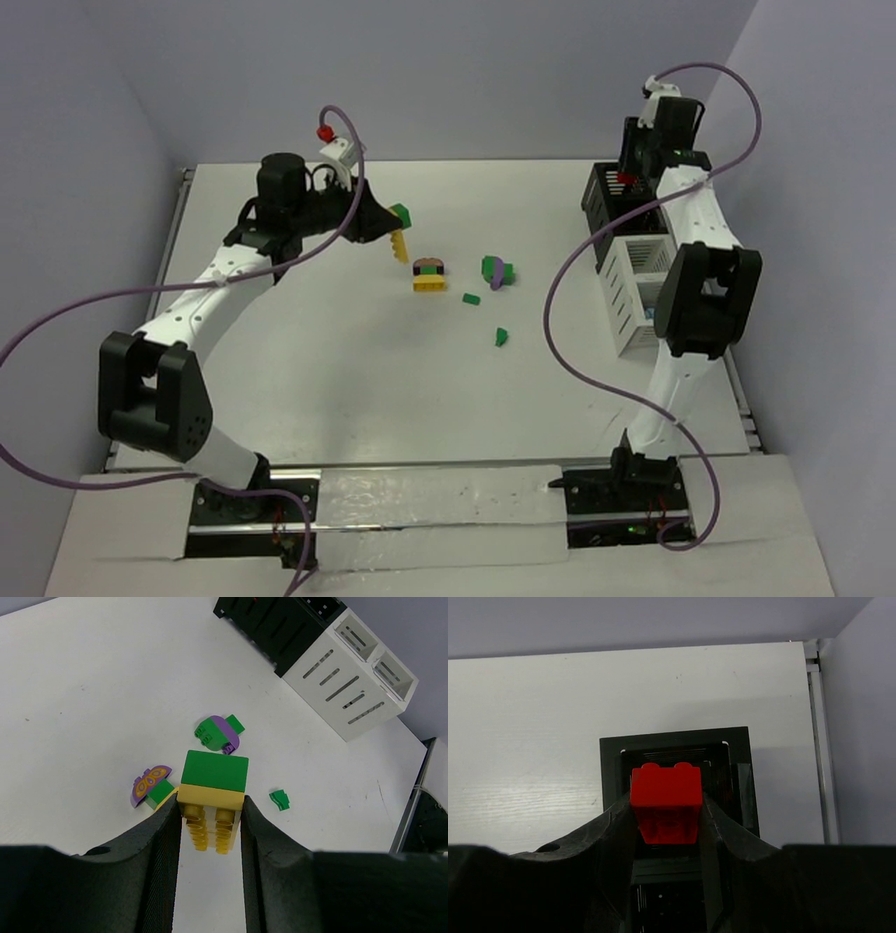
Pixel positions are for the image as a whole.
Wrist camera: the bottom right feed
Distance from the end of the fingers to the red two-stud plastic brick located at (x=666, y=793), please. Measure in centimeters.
Estimated at 2.5 cm.

